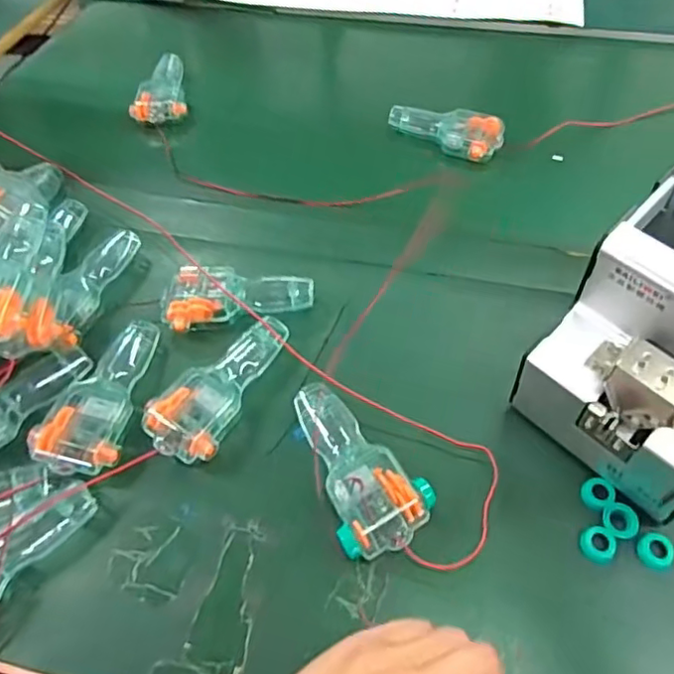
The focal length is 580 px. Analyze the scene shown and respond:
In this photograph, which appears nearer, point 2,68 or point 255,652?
point 255,652

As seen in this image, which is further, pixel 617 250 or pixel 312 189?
pixel 312 189

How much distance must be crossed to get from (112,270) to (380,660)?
0.385 m

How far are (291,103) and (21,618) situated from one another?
91.2 centimetres

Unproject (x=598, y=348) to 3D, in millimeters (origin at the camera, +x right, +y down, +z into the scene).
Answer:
(169, 7, 368)

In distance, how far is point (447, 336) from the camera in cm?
47.4

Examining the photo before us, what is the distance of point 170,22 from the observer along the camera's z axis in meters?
0.888

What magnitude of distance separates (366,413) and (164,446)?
146 millimetres

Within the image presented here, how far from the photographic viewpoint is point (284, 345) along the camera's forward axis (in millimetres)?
470

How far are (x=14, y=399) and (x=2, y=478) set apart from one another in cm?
6.2

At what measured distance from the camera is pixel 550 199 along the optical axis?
576mm

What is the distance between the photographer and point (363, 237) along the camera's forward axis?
58.5 centimetres

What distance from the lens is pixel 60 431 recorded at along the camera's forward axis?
427 mm

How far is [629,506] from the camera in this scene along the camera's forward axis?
1.270 ft

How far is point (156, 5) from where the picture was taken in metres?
0.853

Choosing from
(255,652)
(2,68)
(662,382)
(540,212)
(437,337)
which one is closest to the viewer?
(662,382)

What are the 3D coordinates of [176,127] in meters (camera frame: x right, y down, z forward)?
(-0.185, -0.243, 0.667)

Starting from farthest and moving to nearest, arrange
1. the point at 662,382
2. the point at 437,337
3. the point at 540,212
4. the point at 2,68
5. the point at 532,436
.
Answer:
the point at 2,68 → the point at 540,212 → the point at 437,337 → the point at 532,436 → the point at 662,382

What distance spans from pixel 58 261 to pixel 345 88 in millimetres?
700

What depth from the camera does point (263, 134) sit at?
0.932 meters

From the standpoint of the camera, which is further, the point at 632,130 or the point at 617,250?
the point at 632,130

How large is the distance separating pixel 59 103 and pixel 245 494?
743 mm

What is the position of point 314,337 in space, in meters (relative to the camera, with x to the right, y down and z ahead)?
(-0.018, 0.000, 0.484)
